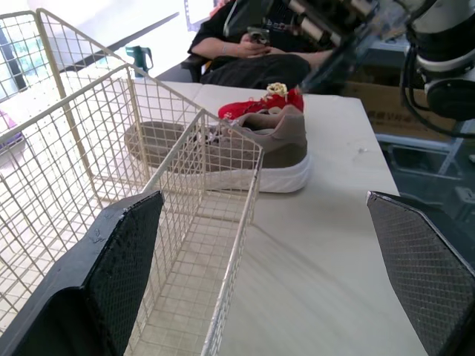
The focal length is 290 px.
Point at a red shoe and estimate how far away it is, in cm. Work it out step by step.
Pixel: (277, 96)
Endpoints: (226, 104), (301, 96)
Size in the image = √((301 - 226)² + (104 - 96)²) = 75 px
Physical size ≈ 14.1 cm
Depth = focal length × physical size / size in the image = 290 × 14.1 / 75 = 54.5 cm
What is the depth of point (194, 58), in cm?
115.0
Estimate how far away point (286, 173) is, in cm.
39.1
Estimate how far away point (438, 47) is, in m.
0.288
